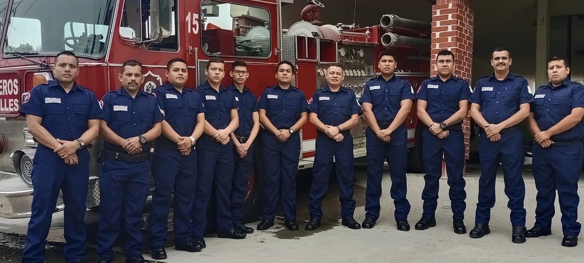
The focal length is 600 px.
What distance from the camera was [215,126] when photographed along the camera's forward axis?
18.1ft

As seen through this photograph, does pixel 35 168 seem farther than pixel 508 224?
No

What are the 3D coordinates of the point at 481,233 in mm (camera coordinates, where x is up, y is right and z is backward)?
(-947, 1755, -5678)

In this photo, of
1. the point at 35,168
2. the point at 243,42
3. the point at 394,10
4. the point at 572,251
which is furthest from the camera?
the point at 394,10

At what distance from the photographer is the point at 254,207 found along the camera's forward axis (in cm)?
642

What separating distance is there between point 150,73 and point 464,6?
481cm

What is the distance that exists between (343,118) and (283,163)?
756 mm

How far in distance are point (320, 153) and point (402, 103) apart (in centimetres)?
95

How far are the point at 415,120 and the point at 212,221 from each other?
4.04 meters

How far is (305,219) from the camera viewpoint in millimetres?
6765

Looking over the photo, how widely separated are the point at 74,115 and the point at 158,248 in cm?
133

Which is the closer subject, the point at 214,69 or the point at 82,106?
the point at 82,106

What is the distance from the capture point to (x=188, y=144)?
504 centimetres

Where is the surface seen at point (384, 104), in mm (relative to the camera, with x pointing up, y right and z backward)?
(268, 920, -6014)

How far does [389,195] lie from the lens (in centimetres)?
792

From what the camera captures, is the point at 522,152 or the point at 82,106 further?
the point at 522,152

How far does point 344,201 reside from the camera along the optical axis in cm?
618

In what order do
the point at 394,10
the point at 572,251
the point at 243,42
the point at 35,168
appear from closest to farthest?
the point at 35,168 < the point at 572,251 < the point at 243,42 < the point at 394,10

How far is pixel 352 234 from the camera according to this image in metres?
5.85

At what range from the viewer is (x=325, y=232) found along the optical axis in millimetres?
5963

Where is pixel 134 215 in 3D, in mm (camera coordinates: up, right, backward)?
(-655, -1227, -4668)

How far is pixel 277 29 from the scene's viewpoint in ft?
21.6

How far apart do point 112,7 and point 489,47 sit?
15471 mm
